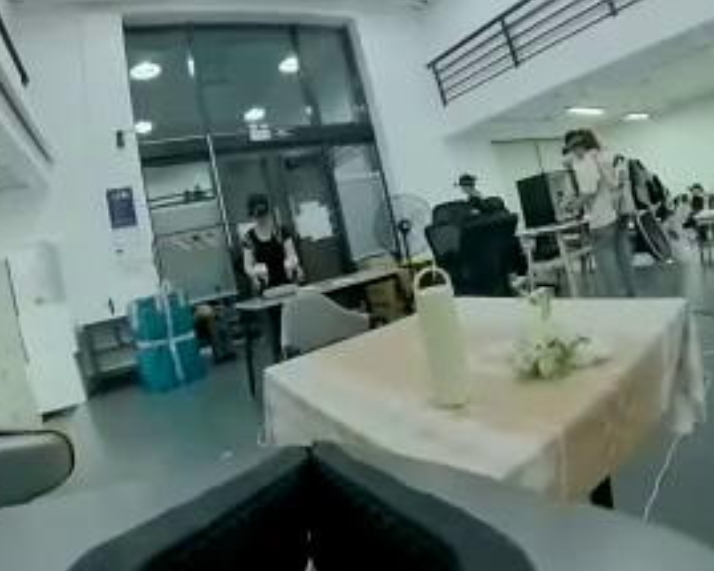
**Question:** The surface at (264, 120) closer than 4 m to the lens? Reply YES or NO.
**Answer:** NO

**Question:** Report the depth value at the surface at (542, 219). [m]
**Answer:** around 3.44 m

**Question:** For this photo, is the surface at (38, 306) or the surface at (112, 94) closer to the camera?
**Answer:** the surface at (38, 306)

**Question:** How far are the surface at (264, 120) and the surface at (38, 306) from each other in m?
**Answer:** around 3.64 m

